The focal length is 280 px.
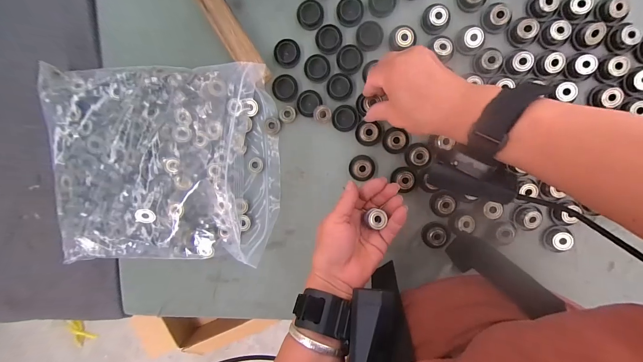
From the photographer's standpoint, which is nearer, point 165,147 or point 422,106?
point 422,106

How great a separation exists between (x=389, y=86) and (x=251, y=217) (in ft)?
0.762

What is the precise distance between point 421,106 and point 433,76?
2.7 centimetres

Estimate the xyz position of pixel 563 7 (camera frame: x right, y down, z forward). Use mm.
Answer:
(271, -194, 316)

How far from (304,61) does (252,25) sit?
0.079m

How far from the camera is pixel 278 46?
0.344 meters

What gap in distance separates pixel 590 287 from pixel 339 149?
0.349 metres

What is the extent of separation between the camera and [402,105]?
0.257 meters

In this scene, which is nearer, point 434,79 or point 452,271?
point 434,79

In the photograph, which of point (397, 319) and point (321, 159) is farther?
point (321, 159)

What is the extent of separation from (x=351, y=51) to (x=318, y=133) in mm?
105

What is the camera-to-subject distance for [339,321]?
0.260 metres

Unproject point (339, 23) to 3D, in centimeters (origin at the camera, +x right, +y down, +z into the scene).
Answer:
(2.2, -18.9, 33.8)

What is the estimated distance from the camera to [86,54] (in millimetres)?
353

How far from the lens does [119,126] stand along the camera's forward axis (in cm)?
31.6

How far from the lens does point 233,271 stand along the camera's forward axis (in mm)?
390

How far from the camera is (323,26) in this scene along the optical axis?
13.32 inches

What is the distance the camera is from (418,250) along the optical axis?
358 mm

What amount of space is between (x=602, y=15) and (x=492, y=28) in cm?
11.4

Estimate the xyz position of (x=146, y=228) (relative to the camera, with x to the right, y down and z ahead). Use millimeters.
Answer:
(-202, 55, 325)

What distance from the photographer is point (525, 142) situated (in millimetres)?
205
